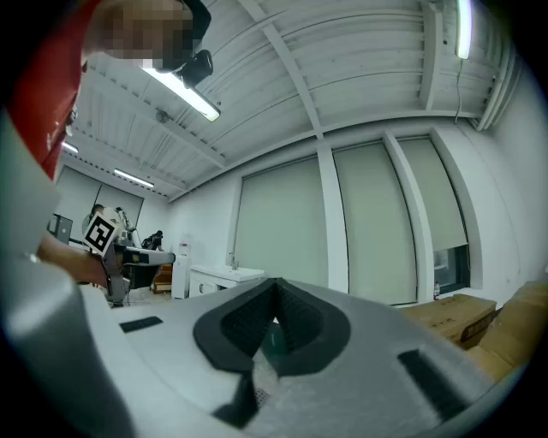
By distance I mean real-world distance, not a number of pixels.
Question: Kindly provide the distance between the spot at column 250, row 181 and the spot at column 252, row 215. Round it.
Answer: Approximately 73 centimetres

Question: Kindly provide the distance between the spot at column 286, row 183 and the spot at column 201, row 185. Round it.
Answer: Approximately 266 centimetres

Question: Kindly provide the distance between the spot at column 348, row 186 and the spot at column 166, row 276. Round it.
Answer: Approximately 386 centimetres

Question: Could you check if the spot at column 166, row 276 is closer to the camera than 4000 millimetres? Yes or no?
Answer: Yes

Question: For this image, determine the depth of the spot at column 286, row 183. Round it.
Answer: Approximately 204 centimetres

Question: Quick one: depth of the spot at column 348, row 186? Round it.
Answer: Approximately 153 centimetres

